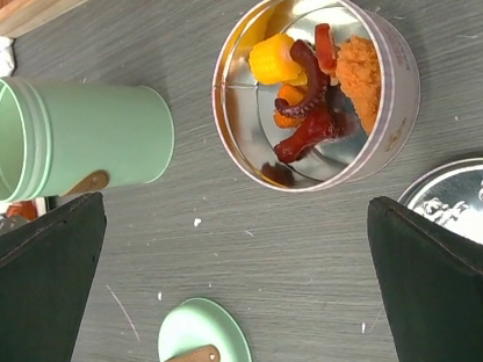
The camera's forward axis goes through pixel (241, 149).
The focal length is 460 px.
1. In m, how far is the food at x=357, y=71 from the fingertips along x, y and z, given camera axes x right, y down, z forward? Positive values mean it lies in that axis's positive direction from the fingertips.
(0.077, -0.068, 0.145)
